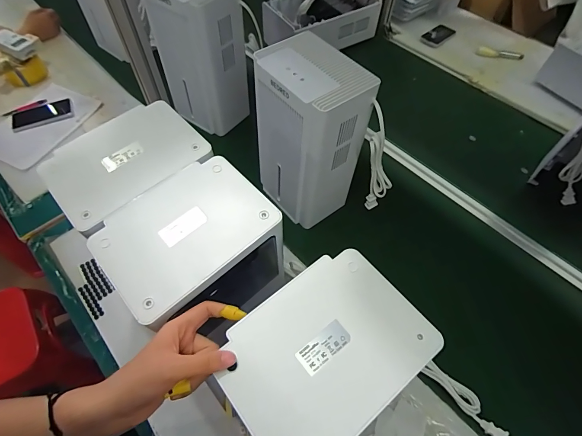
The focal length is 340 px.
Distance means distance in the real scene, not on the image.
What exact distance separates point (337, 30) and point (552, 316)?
1006mm

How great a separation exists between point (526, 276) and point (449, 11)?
108.2 cm

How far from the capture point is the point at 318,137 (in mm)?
569

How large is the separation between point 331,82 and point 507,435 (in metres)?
0.666

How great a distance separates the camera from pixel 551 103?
3.479 ft

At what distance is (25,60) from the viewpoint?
3.271 feet

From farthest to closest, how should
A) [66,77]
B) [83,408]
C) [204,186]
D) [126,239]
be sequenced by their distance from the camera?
[66,77]
[204,186]
[126,239]
[83,408]

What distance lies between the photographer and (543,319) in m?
0.760

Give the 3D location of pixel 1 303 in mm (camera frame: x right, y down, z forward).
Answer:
(-841, 248, 968)

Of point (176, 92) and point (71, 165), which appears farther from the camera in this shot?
point (176, 92)

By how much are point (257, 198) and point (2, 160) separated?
2.811ft

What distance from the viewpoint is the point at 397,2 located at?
1211 millimetres

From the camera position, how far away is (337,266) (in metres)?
0.367

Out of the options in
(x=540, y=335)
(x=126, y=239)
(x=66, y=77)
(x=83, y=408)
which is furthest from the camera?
(x=66, y=77)

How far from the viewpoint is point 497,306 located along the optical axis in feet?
2.715

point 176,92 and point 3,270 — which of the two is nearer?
point 176,92

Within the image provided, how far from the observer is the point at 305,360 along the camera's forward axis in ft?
1.044

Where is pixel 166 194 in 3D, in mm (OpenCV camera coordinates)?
(-155, -29, 418)

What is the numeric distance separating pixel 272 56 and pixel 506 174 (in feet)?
2.378

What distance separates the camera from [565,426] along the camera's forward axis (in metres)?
0.637

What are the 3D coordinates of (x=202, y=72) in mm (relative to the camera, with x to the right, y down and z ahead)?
(-220, -361, 840)

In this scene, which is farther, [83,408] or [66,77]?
[66,77]

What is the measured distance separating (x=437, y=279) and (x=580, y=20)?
1113mm
